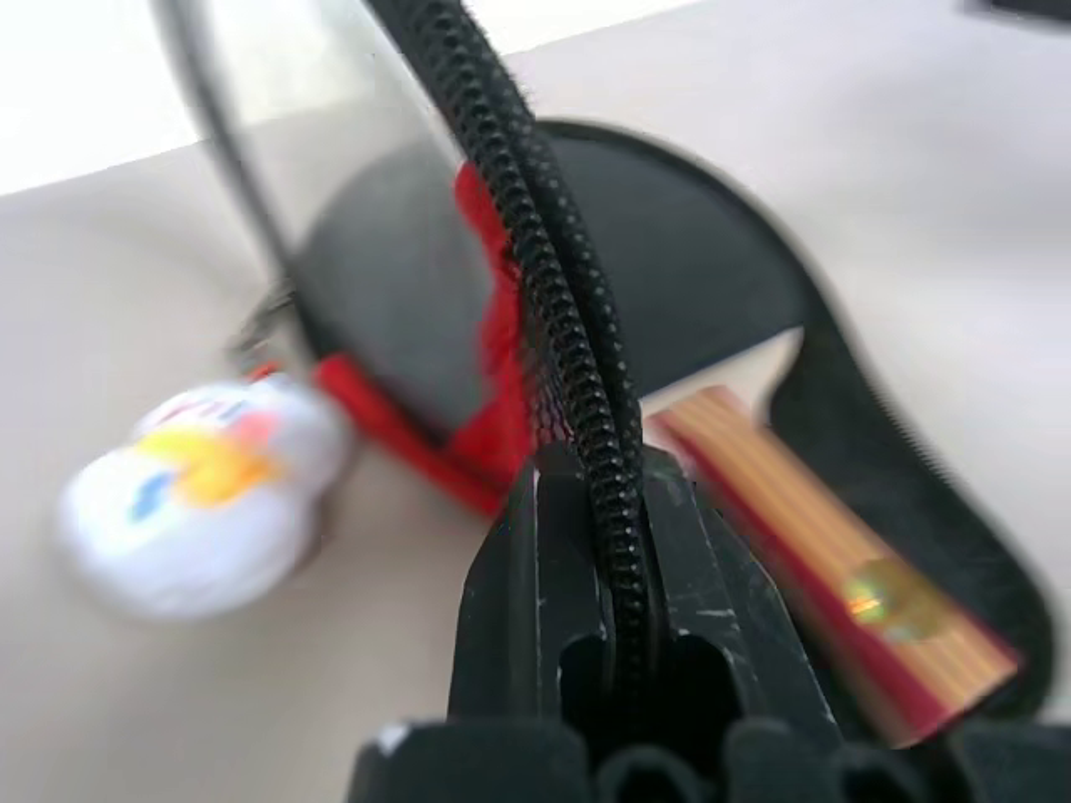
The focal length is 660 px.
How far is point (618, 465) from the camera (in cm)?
6.6
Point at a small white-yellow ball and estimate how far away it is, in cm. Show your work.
Pixel: (193, 496)
Edges: (105, 591), (329, 399)
Size in pixels = √((329 − 105)² + (591 − 399)²) = 295 px
Actual size ≈ 7.5 cm
Depth = focal length × actual size ÷ size in pixels = 660 × 7.5 ÷ 295 = 16.8 cm
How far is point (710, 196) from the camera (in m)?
0.27
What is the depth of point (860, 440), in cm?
19.9
